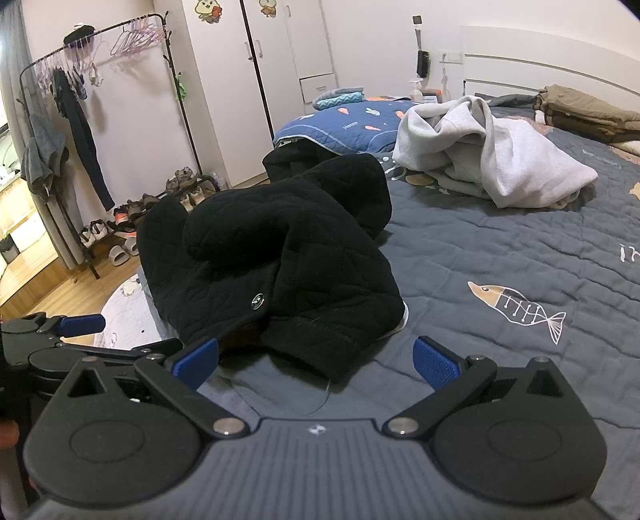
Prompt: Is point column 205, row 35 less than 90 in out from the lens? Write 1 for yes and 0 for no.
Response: 1

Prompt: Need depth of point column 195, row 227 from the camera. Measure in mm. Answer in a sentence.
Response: Looking through the camera, point column 195, row 227 is about 361 mm away.

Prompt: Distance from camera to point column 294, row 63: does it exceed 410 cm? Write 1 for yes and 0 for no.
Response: 0

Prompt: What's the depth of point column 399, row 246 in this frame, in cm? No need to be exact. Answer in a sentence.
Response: The estimated depth of point column 399, row 246 from the camera is 41 cm.

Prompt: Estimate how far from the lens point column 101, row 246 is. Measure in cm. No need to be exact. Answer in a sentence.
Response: The distance from the camera to point column 101, row 246 is 154 cm.

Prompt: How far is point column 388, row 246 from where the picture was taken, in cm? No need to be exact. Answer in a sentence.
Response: The range from the camera to point column 388, row 246 is 42 cm.

